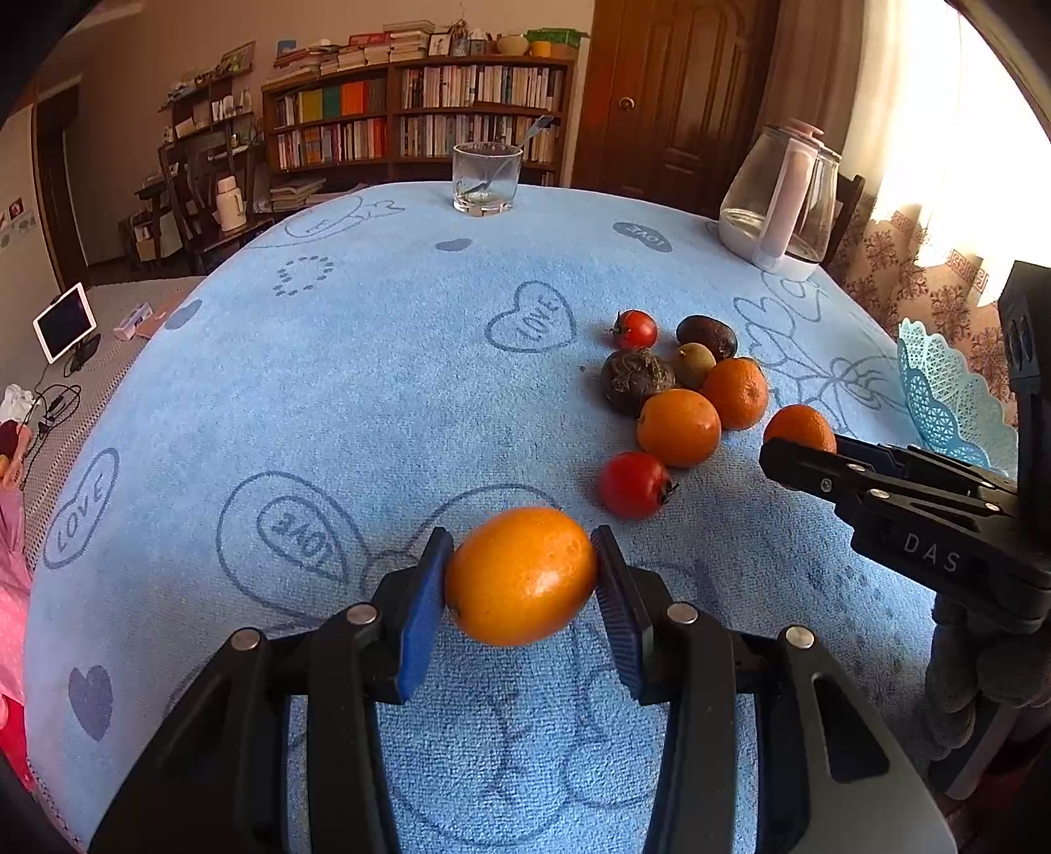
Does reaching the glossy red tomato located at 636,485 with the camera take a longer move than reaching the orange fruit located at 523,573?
yes
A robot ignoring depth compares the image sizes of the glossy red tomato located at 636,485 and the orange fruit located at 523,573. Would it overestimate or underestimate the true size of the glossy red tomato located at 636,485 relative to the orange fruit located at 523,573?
underestimate
